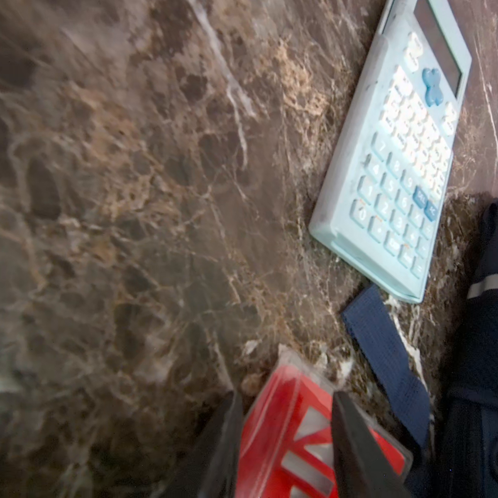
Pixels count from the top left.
- Ignoring left-right and up-down, how far ahead of the fingers along the tool axis is the light-blue calculator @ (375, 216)?
[a] 0.092 m
[b] 0.031 m
[c] 0.018 m
[d] 0.053 m
- d
- What horizontal-and-vertical displacement aligns the gripper with the light-blue calculator?
[a] left 0.042 m, then down 0.045 m
[b] right 0.042 m, then up 0.045 m
[c] right 0.042 m, then down 0.045 m
[d] left 0.042 m, then up 0.045 m
- b
